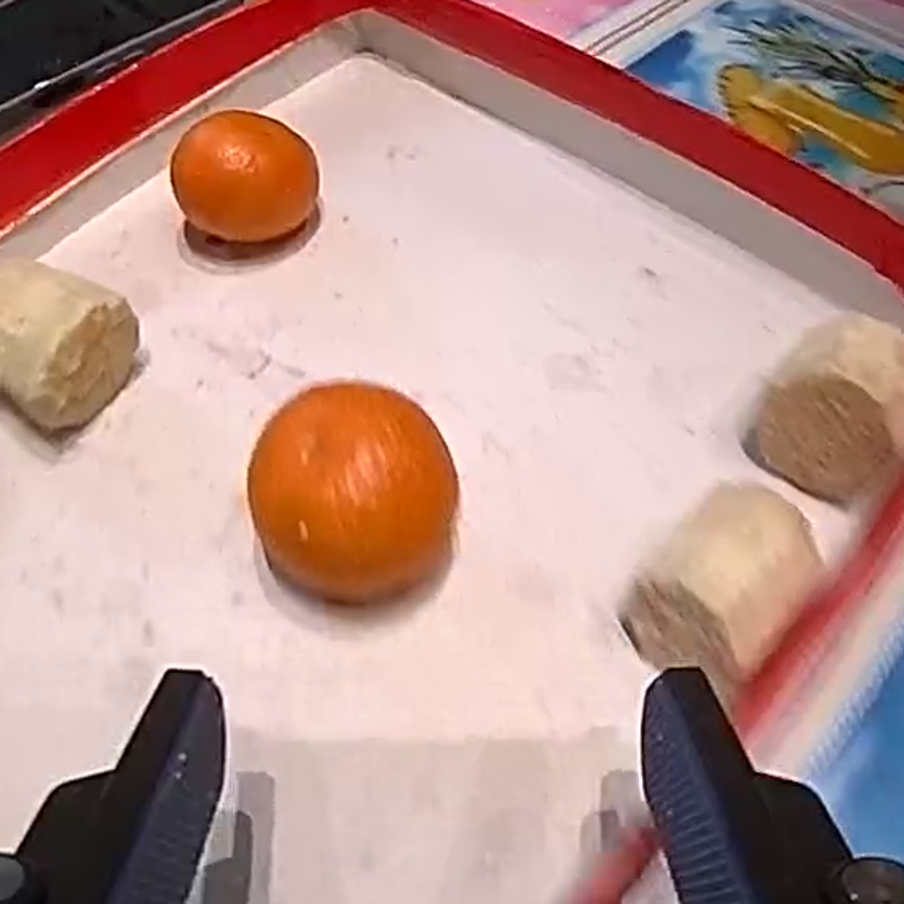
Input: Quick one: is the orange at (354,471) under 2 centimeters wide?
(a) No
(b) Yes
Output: (a)
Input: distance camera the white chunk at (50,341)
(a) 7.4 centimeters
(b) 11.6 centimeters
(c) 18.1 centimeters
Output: (c)
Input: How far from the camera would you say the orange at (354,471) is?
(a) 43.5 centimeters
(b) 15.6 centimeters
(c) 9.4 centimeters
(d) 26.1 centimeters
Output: (b)
